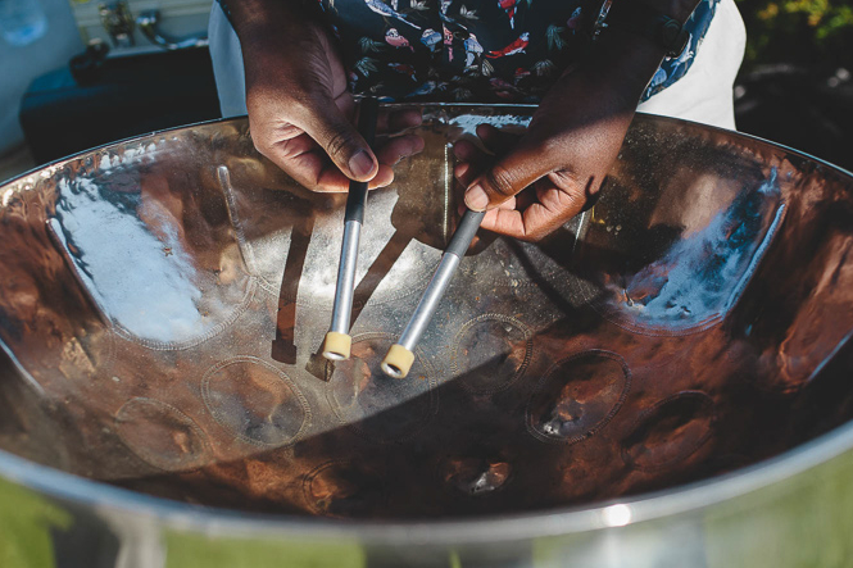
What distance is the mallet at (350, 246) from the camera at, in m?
0.70 m

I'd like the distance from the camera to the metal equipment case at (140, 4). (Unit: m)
1.26 m

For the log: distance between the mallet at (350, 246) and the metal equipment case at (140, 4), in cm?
70 cm

